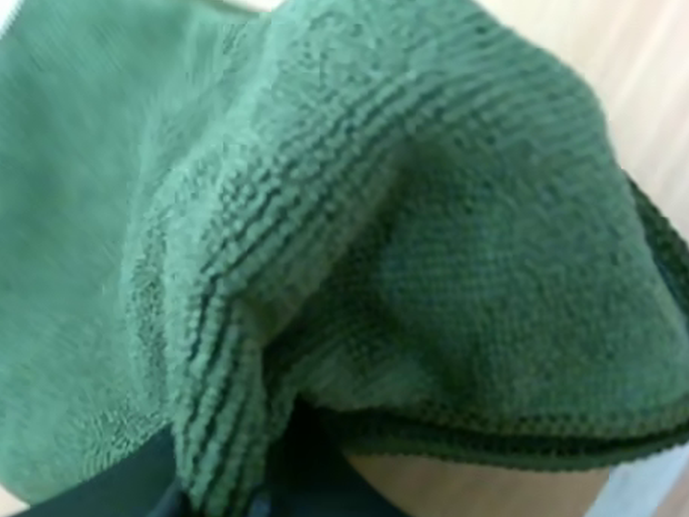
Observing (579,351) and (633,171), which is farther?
(633,171)

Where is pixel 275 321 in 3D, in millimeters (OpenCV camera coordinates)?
(-10, 9, 85)

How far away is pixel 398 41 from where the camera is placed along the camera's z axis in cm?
8.7

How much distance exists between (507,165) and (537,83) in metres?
0.013

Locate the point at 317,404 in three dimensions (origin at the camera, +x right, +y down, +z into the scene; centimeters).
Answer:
(-0.5, 2.6, 10.6)

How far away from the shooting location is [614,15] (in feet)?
0.582

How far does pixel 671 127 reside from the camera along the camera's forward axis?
0.163 meters

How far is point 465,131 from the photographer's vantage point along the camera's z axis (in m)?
0.084

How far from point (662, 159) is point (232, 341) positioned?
137mm

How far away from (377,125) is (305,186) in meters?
0.013

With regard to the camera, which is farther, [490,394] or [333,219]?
[490,394]

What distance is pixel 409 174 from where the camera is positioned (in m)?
0.087

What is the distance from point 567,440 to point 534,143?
0.191 ft

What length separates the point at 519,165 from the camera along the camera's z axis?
86mm

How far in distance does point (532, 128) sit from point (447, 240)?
2.1cm

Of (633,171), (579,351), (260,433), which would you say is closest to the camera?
(260,433)

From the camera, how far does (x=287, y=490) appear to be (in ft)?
0.239

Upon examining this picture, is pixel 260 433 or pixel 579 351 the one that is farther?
pixel 579 351

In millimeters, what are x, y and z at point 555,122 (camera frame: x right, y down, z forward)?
(31, -20, 87)

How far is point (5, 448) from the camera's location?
0.600 feet

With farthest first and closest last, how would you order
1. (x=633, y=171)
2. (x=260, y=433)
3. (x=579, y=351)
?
(x=633, y=171), (x=579, y=351), (x=260, y=433)

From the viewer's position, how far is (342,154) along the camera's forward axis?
0.267 feet
